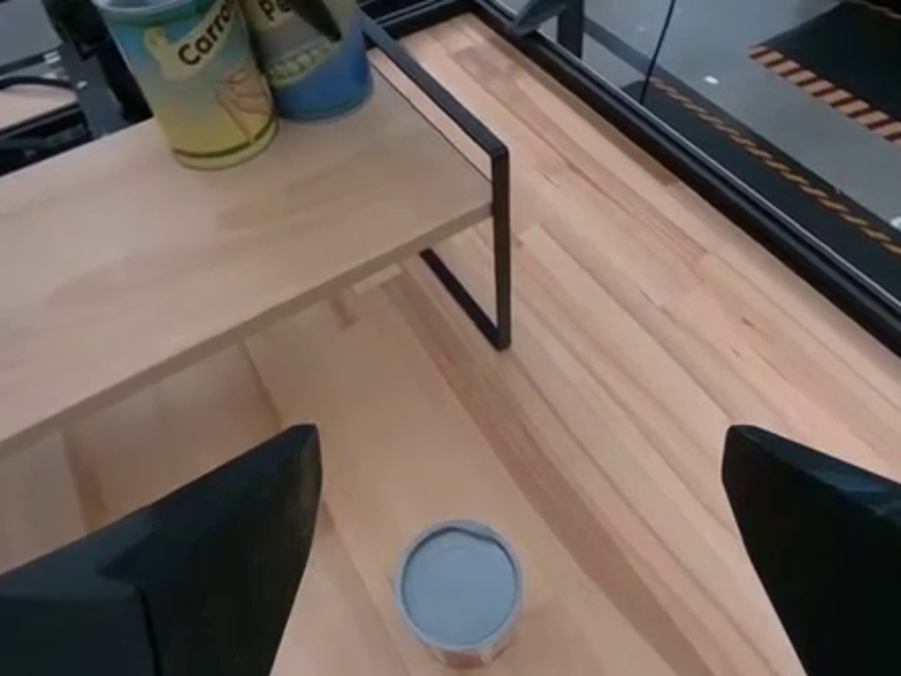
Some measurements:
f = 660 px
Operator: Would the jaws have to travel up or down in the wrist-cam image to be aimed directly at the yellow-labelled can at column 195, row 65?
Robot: Up.
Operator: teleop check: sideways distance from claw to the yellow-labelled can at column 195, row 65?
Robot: Left by 156 millimeters.
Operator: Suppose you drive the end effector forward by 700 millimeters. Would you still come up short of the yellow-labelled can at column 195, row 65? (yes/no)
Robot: No.
